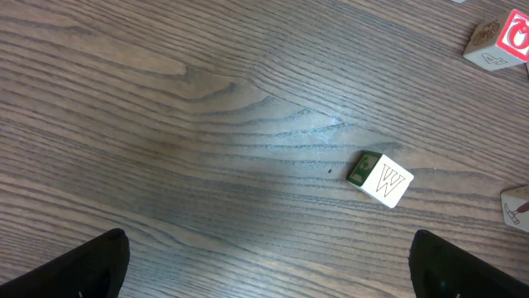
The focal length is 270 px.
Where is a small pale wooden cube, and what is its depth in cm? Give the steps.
Pixel: (381, 178)
Opposite edges: (369, 195), (391, 160)
Apparent size = sqrt((391 - 369)**2 + (195 - 160)**2) = 41 px
Actual size ~ 3.0 cm
Depth = focal length * actual size / apparent size = 270 * 3.0 / 41 = 19.8 cm
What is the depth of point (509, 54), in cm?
19.8
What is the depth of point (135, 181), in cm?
20.8
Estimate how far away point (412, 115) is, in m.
0.226
